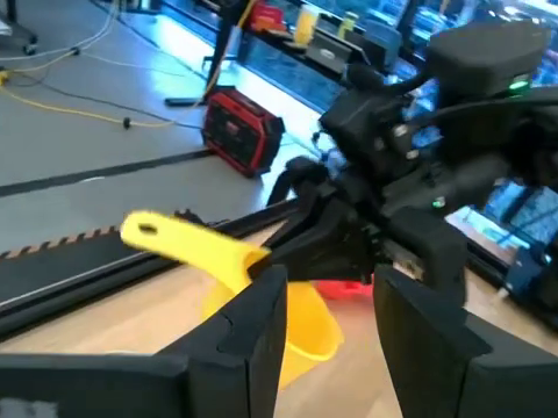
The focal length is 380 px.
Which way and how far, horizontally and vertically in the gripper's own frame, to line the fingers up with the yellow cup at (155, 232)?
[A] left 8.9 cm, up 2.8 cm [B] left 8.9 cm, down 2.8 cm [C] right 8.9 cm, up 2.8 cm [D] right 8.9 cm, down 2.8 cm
B
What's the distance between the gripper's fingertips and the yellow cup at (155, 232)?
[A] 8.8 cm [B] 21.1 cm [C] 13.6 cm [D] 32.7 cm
C
